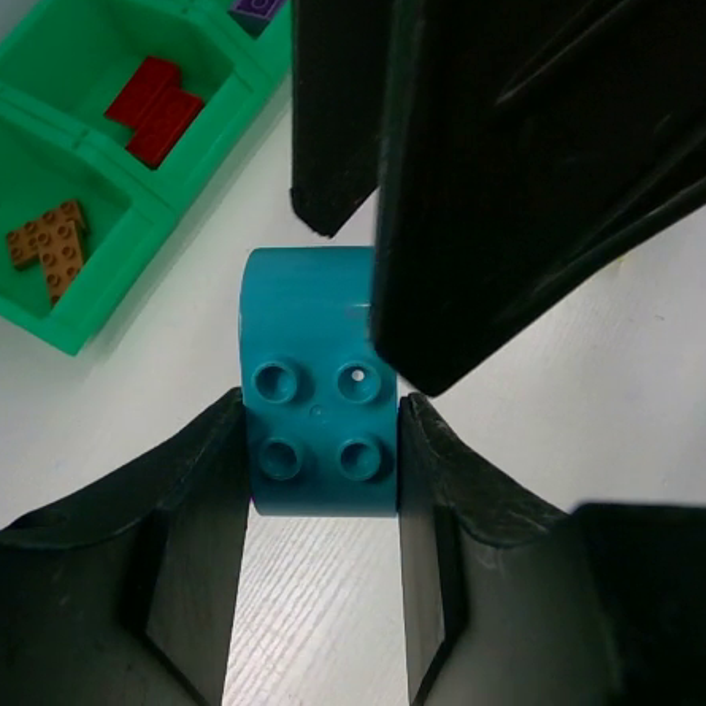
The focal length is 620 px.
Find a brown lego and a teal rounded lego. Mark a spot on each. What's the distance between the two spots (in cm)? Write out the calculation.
Brown lego: pixel (49, 238), depth ~ 44.6 cm
Teal rounded lego: pixel (316, 384), depth ~ 12.4 cm
Offset across the image ~ 22.2 cm
Depth offset = 44.6 - 12.4 = 32.2 cm
Distance = sqrt(offset across the image**2 + depth offset**2) = sqrt(22.2**2 + 32.2**2) = 39.1 cm
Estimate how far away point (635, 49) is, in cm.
6.3
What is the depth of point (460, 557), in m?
0.062
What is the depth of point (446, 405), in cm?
37.1
